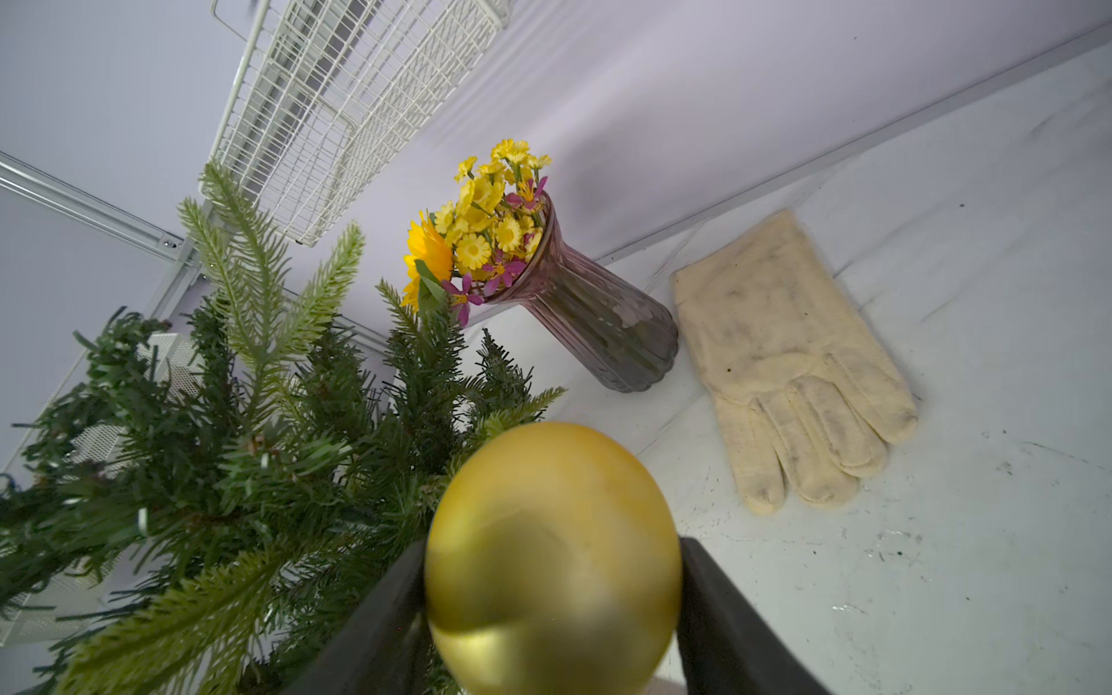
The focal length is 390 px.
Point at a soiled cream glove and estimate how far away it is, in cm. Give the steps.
Position in the image: (801, 377)
Endpoints: (714, 253), (854, 493)
Apparent size = √((854 - 714)² + (493 - 253)²) = 278 px
Actual size ≈ 23.9 cm
Depth = focal length × actual size / apparent size = 390 × 23.9 / 278 = 33.5 cm
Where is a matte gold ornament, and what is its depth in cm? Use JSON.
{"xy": [553, 568], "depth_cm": 7.8}
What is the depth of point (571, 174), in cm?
47.3
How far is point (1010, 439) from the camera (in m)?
0.239
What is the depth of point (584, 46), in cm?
35.9
